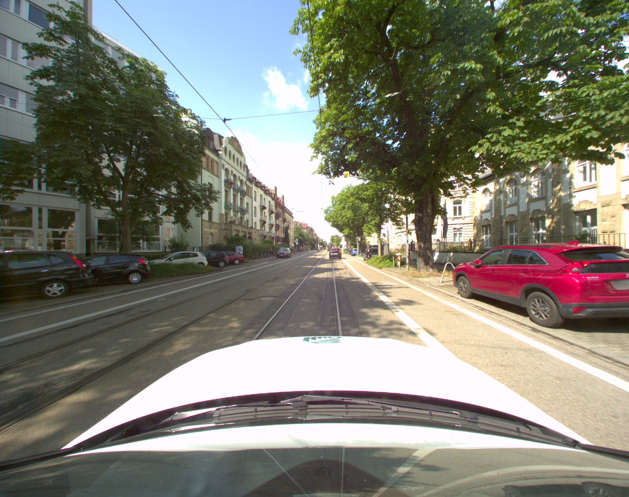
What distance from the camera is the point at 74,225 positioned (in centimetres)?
1618

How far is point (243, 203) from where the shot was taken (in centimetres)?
4493

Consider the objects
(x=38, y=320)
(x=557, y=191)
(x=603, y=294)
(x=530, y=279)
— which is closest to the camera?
(x=603, y=294)

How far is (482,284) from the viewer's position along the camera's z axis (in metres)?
6.51

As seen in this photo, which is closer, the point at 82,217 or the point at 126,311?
the point at 126,311

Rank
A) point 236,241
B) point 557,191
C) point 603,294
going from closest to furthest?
point 603,294, point 557,191, point 236,241

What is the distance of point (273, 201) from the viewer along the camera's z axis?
69.6 meters

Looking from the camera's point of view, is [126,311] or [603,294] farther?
[126,311]

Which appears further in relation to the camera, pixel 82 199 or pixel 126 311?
pixel 82 199

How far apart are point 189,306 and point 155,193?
12.4m

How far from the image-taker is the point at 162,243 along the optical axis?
2415 centimetres

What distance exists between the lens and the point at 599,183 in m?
13.2

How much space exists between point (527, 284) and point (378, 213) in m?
19.2

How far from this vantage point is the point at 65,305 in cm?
694

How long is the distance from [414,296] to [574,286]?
150 inches

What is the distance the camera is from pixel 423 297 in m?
7.57

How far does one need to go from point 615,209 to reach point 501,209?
826 cm

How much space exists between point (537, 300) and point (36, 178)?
16.7 meters

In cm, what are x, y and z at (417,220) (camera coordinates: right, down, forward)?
(531, -141, 1275)

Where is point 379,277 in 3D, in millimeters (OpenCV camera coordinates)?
(3245, 1605, 12654)

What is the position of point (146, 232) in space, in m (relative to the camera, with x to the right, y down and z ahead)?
(-14.28, -1.18, 19.55)

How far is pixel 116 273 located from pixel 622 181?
25.3 m

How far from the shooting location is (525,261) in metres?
5.71
